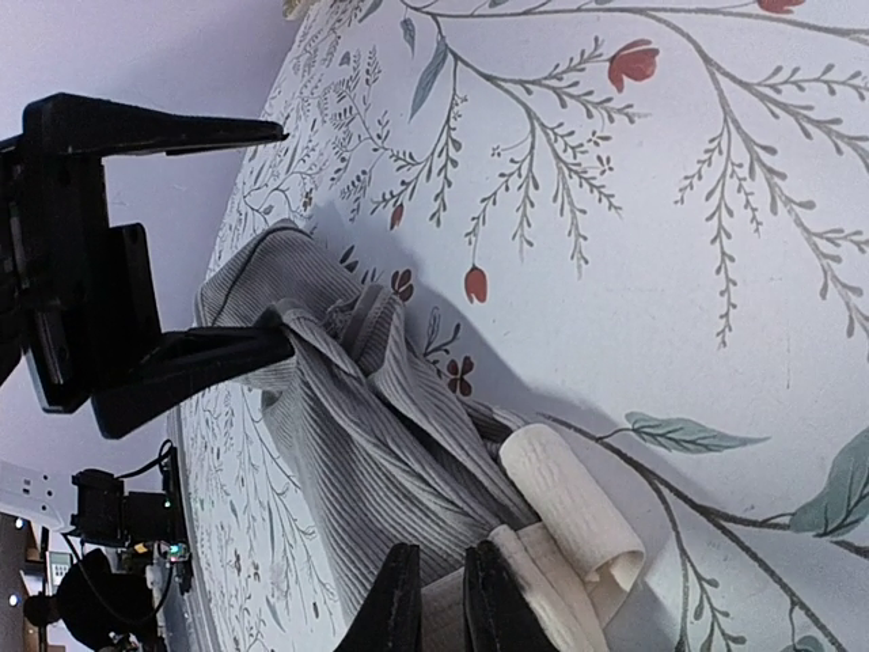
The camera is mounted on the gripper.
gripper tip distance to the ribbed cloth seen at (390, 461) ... 2.9 cm
